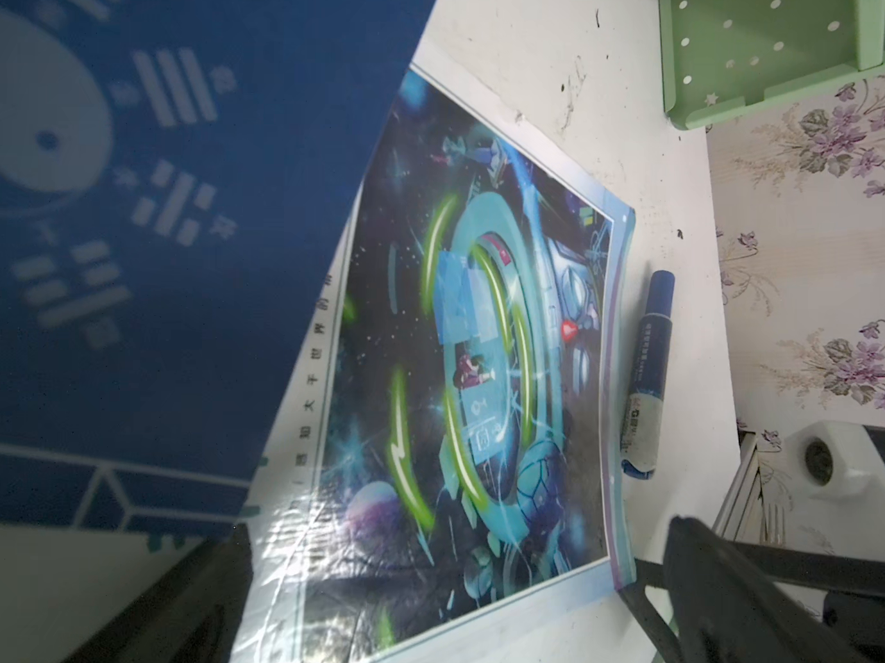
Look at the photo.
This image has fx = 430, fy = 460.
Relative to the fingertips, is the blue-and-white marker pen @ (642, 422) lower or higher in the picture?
In the picture, the blue-and-white marker pen @ (642, 422) appears higher than the fingertips.

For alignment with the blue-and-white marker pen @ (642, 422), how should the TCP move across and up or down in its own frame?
It's 0.109 metres right and 0.086 metres down in the gripper's frame.

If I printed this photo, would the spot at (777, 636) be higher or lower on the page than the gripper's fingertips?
In the photo, the spot at (777, 636) appears lower than the gripper's fingertips.

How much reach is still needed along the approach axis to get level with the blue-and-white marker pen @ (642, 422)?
Something like 0.133 metres.

